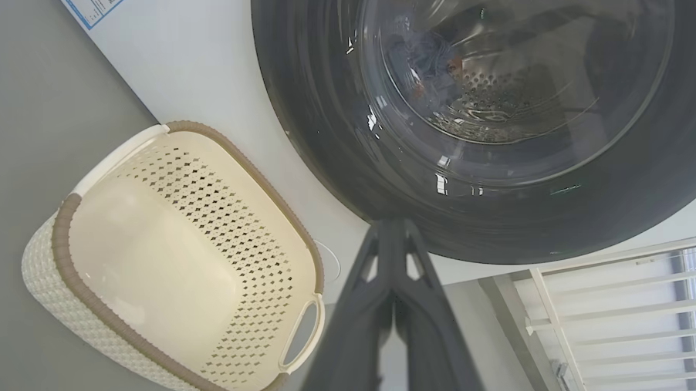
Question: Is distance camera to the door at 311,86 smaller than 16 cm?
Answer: No.

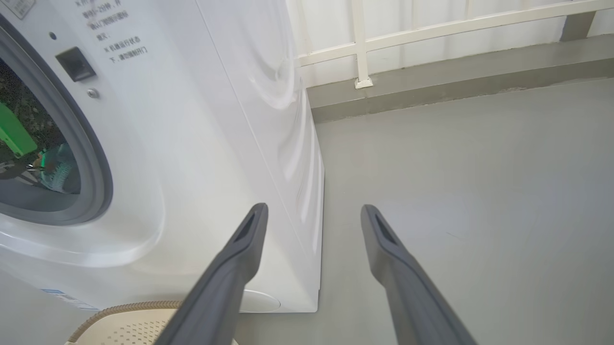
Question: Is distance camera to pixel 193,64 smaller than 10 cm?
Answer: No.

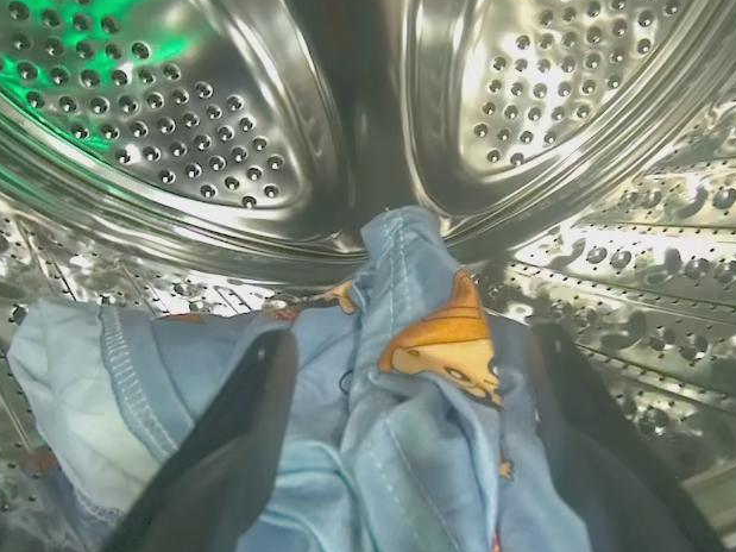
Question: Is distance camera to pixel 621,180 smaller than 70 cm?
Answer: Yes.

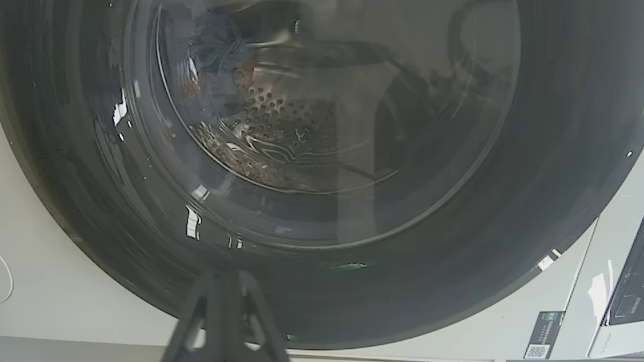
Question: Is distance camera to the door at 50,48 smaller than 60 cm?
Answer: Yes.

